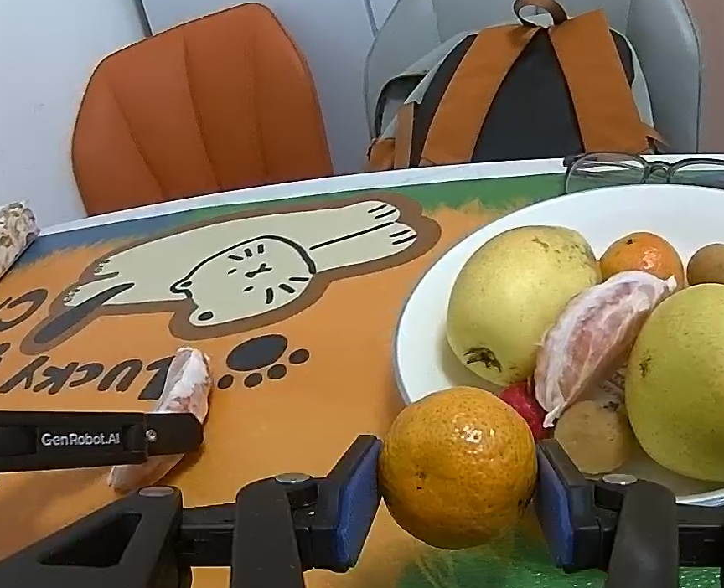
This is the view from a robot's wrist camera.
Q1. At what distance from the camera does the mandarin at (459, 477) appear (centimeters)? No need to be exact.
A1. 12 cm from the camera.

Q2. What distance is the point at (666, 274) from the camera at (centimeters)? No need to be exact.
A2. The camera is 25 cm from the point at (666, 274).

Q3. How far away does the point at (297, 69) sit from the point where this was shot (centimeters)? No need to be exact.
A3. Looks like 101 cm.

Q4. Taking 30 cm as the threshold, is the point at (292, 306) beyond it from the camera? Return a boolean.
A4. True

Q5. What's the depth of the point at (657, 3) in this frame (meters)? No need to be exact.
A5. The camera is 0.62 m from the point at (657, 3).

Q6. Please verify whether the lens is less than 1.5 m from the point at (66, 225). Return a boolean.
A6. True

